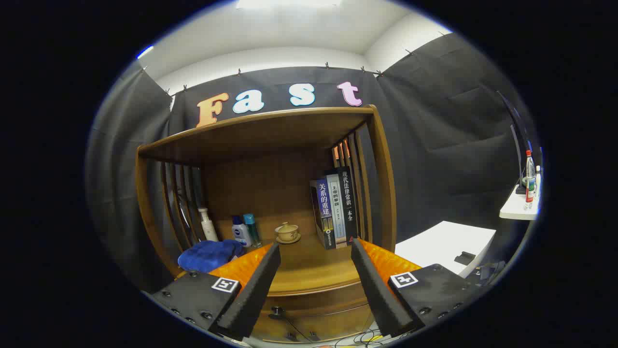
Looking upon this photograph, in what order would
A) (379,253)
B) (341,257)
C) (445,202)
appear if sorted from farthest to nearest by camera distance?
(445,202) > (341,257) > (379,253)

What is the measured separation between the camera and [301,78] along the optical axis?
101.1 centimetres

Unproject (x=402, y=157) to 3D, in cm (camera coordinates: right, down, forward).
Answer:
(67.9, -19.9, 106.3)

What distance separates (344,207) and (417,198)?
2.970 feet

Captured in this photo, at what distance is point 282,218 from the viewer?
2.042ft

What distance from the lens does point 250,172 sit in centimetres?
60.9

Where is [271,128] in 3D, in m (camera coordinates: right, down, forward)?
(-0.094, -0.132, 0.324)

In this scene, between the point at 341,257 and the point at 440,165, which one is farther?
the point at 440,165

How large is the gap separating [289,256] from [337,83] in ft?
4.474

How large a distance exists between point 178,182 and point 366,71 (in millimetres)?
1708

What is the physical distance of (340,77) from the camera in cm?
106.6

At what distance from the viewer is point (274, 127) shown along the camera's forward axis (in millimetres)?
324

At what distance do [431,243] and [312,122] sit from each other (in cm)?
73.8

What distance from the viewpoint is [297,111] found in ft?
0.895

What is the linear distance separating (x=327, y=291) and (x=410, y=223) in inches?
42.75

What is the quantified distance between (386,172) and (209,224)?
60.6cm

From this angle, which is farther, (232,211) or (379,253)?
(232,211)

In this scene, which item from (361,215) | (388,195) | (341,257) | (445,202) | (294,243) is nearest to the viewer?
(388,195)

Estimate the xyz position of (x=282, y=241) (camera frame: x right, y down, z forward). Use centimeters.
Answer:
(-11.5, 25.9, 53.4)

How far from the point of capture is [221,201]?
0.586 meters

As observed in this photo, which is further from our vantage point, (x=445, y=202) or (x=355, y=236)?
(x=445, y=202)

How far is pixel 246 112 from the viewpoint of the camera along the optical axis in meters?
0.920

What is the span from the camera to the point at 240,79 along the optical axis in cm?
91.6
